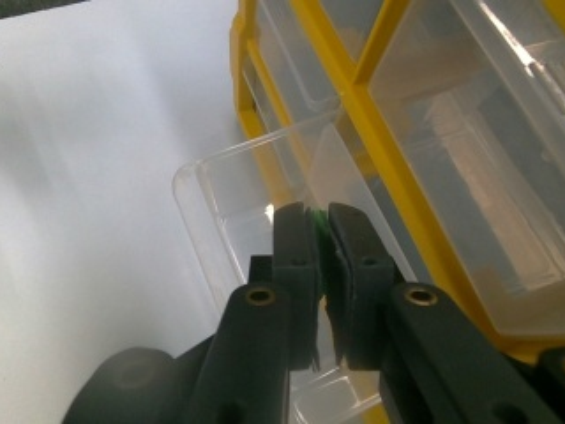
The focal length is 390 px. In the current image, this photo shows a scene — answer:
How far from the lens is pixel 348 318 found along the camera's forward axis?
3.09 inches

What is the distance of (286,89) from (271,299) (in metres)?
0.207

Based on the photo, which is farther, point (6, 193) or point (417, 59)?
point (6, 193)

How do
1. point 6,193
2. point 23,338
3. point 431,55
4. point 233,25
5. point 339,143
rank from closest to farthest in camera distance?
point 431,55 → point 339,143 → point 233,25 → point 23,338 → point 6,193

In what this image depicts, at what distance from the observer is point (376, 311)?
0.077 m

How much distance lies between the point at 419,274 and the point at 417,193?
0.037 meters

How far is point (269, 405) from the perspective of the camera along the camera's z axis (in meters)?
0.048

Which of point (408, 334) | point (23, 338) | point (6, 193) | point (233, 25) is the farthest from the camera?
point (6, 193)

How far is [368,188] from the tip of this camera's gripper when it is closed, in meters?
0.072

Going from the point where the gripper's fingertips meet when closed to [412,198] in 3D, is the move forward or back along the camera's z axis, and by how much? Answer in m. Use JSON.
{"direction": "forward", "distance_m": 0.035}

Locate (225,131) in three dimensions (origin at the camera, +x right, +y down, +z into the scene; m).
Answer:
(-0.058, -0.082, 0.393)

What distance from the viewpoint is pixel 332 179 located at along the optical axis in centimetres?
19.8

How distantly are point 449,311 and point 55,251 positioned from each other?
0.358 m

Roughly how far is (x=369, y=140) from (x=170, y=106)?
29.1 centimetres

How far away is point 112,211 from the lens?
14.02 inches

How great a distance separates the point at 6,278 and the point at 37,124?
5.98 inches

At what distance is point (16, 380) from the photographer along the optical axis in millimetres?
304

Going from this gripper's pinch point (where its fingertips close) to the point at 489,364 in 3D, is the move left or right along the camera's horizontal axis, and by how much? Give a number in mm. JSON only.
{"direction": "right", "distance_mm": 21}

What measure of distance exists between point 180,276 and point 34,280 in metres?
0.125

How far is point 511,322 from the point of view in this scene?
0.128m

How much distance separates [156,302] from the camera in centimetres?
33.3

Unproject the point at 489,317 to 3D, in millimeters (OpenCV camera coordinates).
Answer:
(72, 36, 132)

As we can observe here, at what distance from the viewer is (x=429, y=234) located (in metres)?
0.143

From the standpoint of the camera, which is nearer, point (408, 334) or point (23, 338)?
point (408, 334)

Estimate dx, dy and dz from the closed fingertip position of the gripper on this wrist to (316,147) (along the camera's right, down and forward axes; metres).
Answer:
(0.009, -0.040, 0.085)

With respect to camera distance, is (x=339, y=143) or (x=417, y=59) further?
(x=339, y=143)

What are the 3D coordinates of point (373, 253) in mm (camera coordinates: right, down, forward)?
(19, 9, 81)
